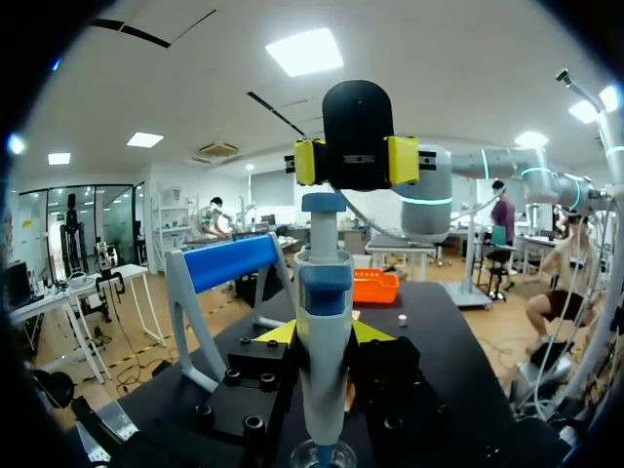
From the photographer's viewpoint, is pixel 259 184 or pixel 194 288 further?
pixel 259 184

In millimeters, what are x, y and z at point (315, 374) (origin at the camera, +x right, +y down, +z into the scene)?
(-3, 66, 89)

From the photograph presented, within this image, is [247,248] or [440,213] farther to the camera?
[247,248]

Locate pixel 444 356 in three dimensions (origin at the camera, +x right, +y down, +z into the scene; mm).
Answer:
(281, 260, 362)

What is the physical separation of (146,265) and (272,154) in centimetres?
439.0

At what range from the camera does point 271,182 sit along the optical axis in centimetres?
610.9

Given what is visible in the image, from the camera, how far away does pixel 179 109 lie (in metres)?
1.825

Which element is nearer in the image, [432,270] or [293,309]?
[293,309]

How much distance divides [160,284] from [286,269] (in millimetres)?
3881

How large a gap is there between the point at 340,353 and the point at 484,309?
2679 millimetres

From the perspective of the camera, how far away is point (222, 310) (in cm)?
222.8

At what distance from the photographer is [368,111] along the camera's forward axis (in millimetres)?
158

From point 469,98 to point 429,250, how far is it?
216.7 centimetres

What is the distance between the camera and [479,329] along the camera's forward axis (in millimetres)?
1467

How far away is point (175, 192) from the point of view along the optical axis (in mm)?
3718

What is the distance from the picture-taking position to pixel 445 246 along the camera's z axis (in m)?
4.265

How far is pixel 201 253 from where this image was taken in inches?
11.68
